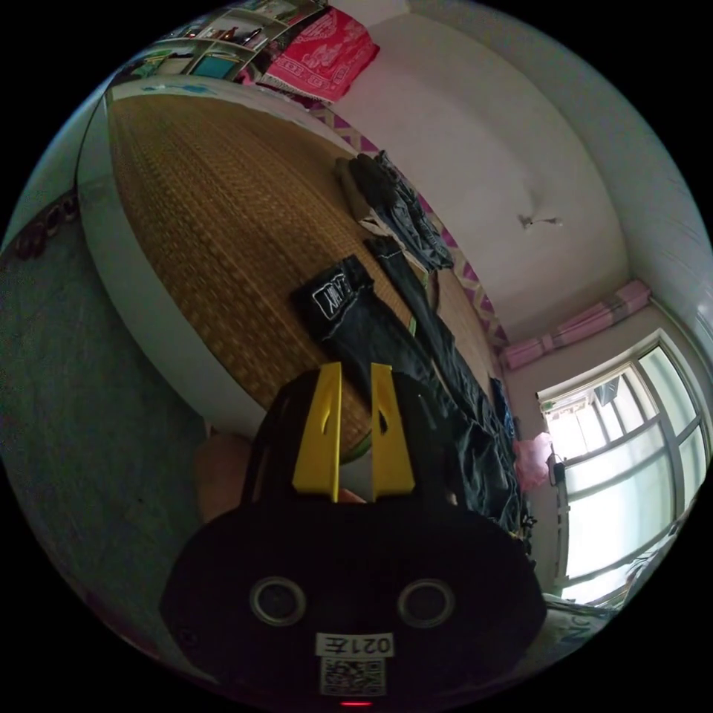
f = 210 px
distance from camera to point (516,355) = 228 centimetres
point (479,207) vs point (193,288) depth delta = 159 centimetres
point (193,288) distance from point (209,229) = 8 centimetres
farther one between point (532,246) and point (209,229) = point (532,246)
range to point (271,293) = 21 centimetres
point (358,396) depth from viewpoint = 25 centimetres
dist point (271,293) to point (532,246) = 294 centimetres
